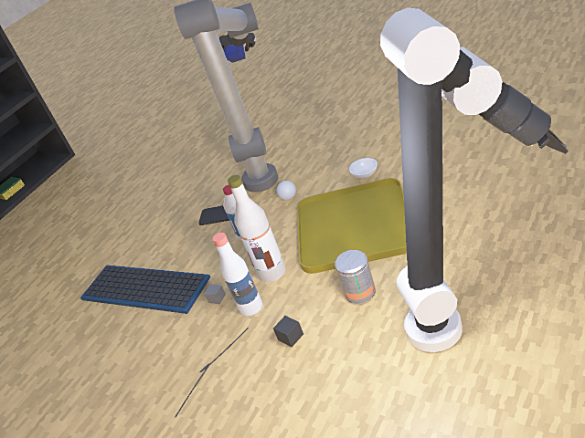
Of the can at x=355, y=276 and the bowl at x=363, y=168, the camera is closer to the can.
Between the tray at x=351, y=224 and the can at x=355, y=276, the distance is 1.0 feet.
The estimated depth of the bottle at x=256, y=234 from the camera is 5.0 feet.
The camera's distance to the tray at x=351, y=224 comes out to 5.6 feet.
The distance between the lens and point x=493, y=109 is 3.6 feet.
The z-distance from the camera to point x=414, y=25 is 3.1 feet.
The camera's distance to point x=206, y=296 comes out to 5.3 feet.
